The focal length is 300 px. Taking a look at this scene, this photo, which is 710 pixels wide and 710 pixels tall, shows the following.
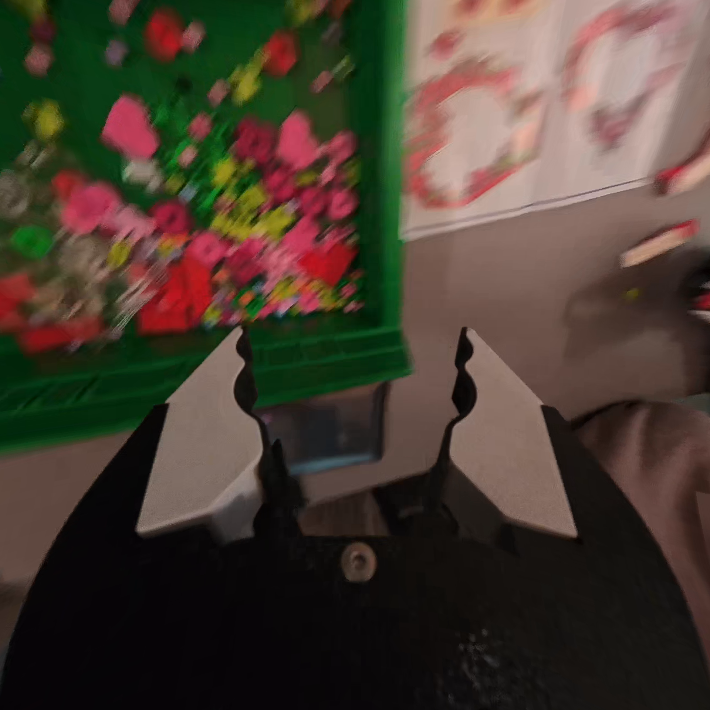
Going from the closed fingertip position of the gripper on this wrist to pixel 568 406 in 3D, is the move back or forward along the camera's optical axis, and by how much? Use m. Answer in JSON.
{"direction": "forward", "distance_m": 0.241}

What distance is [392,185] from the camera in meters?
0.176

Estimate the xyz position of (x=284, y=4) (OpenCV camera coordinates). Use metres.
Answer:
(-0.039, -0.194, 0.165)

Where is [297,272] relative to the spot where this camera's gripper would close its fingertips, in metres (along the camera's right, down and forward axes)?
(-0.044, -0.047, 0.073)

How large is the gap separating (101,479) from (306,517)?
146.8cm

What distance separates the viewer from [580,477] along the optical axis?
6.7cm

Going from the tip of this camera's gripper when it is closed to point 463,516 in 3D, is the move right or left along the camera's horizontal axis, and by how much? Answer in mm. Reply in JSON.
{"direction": "right", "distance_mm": 25}

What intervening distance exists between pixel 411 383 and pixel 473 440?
9.30 inches

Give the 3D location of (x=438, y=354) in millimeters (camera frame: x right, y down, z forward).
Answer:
(85, -1, 303)

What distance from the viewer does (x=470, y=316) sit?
11.55 inches

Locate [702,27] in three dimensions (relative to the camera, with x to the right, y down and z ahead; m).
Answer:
(0.265, -0.250, 0.227)

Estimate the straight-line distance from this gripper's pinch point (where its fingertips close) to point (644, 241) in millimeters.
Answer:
349

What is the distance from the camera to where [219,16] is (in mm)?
161

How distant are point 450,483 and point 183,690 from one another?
0.057 metres

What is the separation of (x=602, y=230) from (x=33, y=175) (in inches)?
17.20

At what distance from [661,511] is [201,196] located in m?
0.529

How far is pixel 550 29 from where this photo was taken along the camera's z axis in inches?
7.92

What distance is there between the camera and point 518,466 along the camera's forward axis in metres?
0.070

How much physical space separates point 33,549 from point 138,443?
353mm

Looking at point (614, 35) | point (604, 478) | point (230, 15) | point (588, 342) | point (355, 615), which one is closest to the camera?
point (355, 615)

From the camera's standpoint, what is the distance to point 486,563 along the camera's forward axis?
0.050 m

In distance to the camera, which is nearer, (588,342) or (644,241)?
(644,241)

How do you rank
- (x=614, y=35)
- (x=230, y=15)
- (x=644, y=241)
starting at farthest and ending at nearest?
1. (x=644, y=241)
2. (x=614, y=35)
3. (x=230, y=15)

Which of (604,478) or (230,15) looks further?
(230,15)

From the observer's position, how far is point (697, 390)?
0.455 metres

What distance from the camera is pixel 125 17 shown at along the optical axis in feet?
0.498

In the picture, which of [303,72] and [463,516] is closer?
[463,516]
